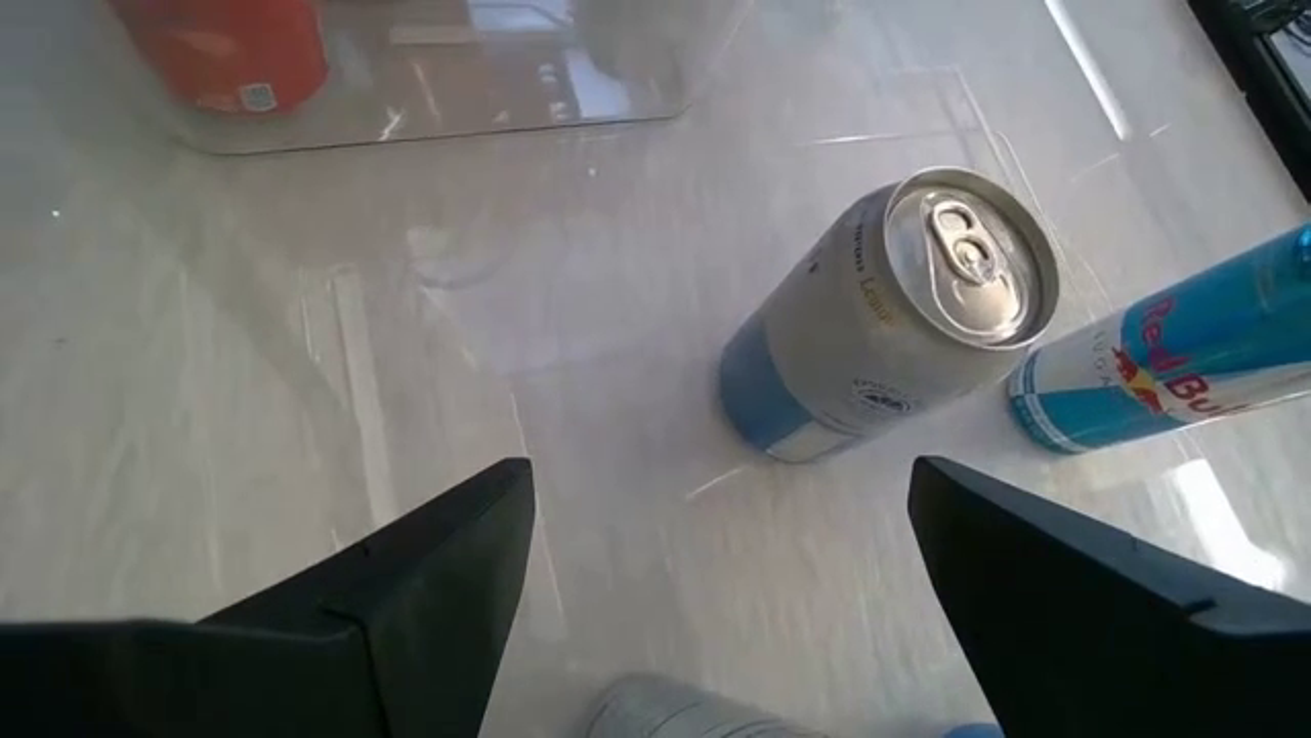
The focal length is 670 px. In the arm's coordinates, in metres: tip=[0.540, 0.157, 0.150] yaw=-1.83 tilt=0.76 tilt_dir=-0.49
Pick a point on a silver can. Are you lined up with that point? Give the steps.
Silver can: at (904, 316)
Spot straight below the gripper: (608, 563)
Gap right in the picture ≈ 0.058 m
Gap up in the picture ≈ 0.051 m
Picture right, in the arm's axes = (cos(yaw), sin(yaw)) = (cos(-1.83), sin(-1.83)) = (-0.256, -0.967)
Picture up, in the arm's axes = (-sin(yaw), cos(yaw)) = (0.967, -0.256)
Move = gap right × picture right + gap up × picture up = 0.058 × (-0.256, -0.967) + 0.051 × (0.967, -0.256) = (0.034, -0.069) m
Target = tip + move = (0.540, 0.157) + (0.034, -0.069) = (0.574, 0.088) m
Length of the move = √(0.034² + (-0.069)²) = 0.077 m
Lined up (within 0.02 m)? 0.077 ≥ 0.02, so no
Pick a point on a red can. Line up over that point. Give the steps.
Red can: at (230, 50)
Spot straight below the gripper: (608, 563)
Gap right in the picture ≈ -0.144 m
Gap up in the picture ≈ 0.162 m
Picture right, in the arm's axes = (cos(yaw), sin(yaw)) = (cos(-1.83), sin(-1.83)) = (-0.256, -0.967)
Picture up, in the arm's axes = (-sin(yaw), cos(yaw)) = (0.967, -0.256)
Move = gap right × picture right + gap up × picture up = -0.144 × (-0.256, -0.967) + 0.162 × (0.967, -0.256) = (0.194, 0.098) m
Target = tip + move = (0.540, 0.157) + (0.194, 0.098) = (0.734, 0.255) m
Length of the move = √(0.194² + 0.098²) = 0.217 m
Lined up before moving (within 0.02 m)? 0.217 ≥ 0.02, so no
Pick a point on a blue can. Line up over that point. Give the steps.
Blue can: at (1195, 357)
Spot straight below the gripper: (608, 563)
Gap right in the picture ≈ 0.194 m
Gap up in the picture ≈ 0.066 m
Picture right, in the arm's axes = (cos(yaw), sin(yaw)) = (cos(-1.83), sin(-1.83)) = (-0.256, -0.967)
Picture up, in the arm's axes = (-sin(yaw), cos(yaw)) = (0.967, -0.256)
Move = gap right × picture right + gap up × picture up = 0.194 × (-0.256, -0.967) + 0.066 × (0.967, -0.256) = (0.014, -0.204) m
Target = tip + move = (0.540, 0.157) + (0.014, -0.204) = (0.554, -0.047) m
Length of the move = √(0.014² + (-0.204)²) = 0.204 m
Lined up before moving (within 0.02 m)? 0.204 ≥ 0.02, so no
